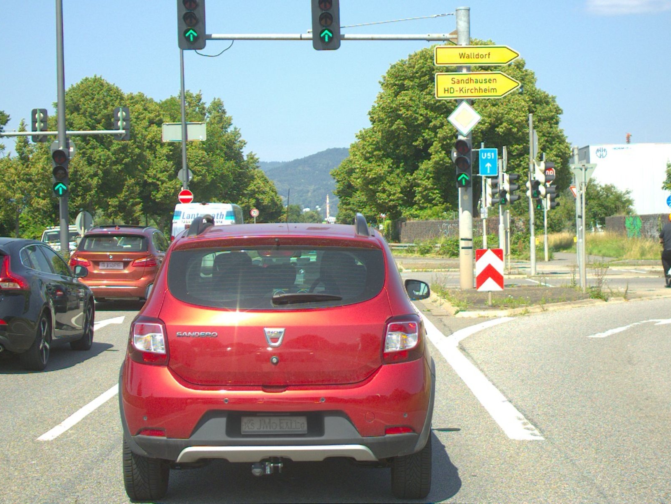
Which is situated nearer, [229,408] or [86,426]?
[229,408]

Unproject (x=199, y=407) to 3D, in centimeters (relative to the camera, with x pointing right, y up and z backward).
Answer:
(-69, -78, -729)

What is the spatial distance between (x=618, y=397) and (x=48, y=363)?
5.92m

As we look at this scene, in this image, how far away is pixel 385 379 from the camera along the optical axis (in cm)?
734

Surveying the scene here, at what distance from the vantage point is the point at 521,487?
28.0ft

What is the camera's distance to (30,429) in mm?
10969

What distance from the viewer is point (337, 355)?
7309 millimetres

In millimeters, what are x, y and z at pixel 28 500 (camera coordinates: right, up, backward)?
(-1724, -1384, -8086)

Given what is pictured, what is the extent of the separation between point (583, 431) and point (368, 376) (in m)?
3.97

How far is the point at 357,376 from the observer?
736 cm

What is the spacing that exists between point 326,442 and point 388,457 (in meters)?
0.33

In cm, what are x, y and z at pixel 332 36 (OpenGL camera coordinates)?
(-7, 499, -3351)

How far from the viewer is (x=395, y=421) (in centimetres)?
732

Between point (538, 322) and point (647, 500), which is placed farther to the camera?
point (538, 322)

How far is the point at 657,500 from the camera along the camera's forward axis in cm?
810

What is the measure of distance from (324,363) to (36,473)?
260 cm

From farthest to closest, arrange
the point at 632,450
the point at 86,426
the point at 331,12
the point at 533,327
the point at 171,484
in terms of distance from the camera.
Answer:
the point at 331,12 > the point at 533,327 > the point at 86,426 > the point at 632,450 > the point at 171,484

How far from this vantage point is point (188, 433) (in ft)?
23.9

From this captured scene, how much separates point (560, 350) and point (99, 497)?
1060 cm

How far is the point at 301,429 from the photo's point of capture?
7314 mm

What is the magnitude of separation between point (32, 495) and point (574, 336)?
12857 mm

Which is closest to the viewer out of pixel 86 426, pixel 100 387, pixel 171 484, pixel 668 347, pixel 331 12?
pixel 171 484

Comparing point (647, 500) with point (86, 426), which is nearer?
point (647, 500)
